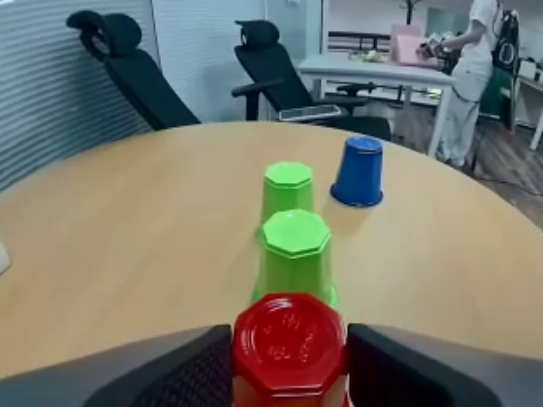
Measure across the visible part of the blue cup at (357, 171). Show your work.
True size ≈ 5.7 cm
Opposite edges: (337, 171), (381, 171)
Size in pixels = 381 - 337 = 44 px
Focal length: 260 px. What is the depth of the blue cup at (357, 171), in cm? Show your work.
Distance from the camera = focal length × true size / size in pixels = 260 × 5.7 / 44 = 33.7 cm
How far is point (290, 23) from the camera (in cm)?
224.0
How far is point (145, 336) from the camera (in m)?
0.191
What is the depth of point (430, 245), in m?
0.278
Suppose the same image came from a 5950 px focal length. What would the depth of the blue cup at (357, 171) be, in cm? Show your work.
Distance from the camera = focal length × true size / size in pixels = 5950 × 5.7 / 44 = 770.8 cm
